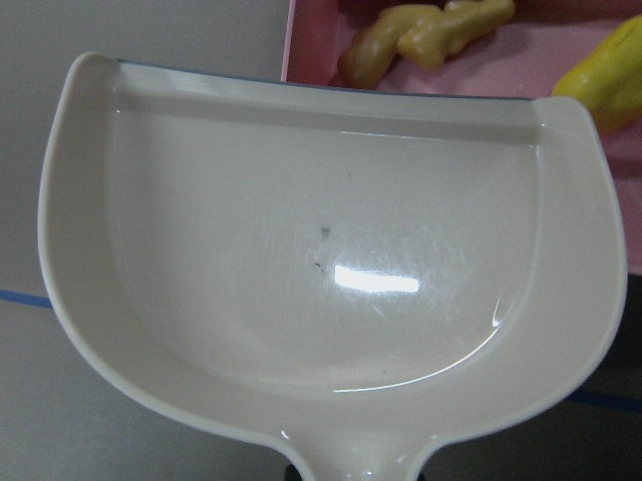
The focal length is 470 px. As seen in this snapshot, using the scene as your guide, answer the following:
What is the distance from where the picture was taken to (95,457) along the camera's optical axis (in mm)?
459

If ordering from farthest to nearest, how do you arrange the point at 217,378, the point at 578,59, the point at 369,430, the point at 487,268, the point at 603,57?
the point at 578,59
the point at 603,57
the point at 487,268
the point at 217,378
the point at 369,430

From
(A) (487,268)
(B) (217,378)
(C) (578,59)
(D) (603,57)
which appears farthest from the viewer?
(C) (578,59)

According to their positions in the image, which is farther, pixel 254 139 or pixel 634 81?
pixel 634 81

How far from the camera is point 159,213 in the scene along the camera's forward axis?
21.6 cm

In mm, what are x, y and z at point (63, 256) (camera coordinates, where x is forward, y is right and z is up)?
(185, -102, -5)

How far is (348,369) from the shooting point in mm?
201

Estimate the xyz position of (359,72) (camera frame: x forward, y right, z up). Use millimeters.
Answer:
(370, 30, 135)

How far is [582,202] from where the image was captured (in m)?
0.222

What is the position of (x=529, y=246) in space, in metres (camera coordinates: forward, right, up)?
(0.228, 0.101, -0.001)

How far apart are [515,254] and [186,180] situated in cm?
16.2

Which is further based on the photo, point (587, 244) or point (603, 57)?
point (603, 57)

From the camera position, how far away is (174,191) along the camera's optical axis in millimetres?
221

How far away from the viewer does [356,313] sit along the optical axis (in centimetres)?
21.0

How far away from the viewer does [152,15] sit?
42.0 centimetres

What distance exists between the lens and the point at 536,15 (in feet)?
1.186

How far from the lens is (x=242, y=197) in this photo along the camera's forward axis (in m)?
0.223

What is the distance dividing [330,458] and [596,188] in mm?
173

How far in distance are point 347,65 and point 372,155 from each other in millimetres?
167

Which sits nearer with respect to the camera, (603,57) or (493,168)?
(493,168)

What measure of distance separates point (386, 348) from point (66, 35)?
0.426 meters

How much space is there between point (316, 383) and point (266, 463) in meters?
0.278

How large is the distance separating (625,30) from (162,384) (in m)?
0.348
